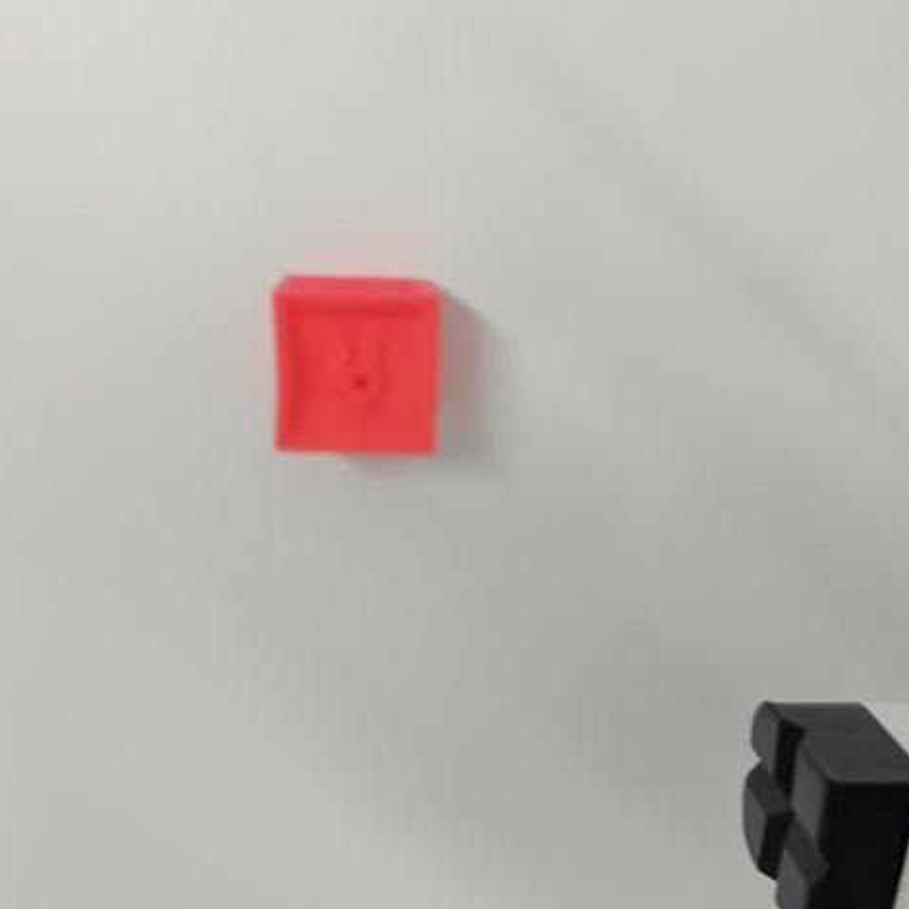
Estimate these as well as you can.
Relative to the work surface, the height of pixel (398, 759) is zero millimetres.
